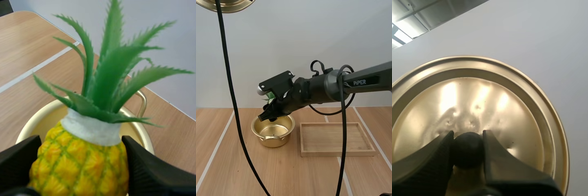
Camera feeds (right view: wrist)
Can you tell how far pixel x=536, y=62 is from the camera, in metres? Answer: It's about 0.274 m away.
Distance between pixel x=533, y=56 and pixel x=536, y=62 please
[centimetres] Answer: About 1.2 cm, straight-line.
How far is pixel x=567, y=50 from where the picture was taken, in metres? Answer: 0.278 m or so.
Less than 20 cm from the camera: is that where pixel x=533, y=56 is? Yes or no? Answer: No.
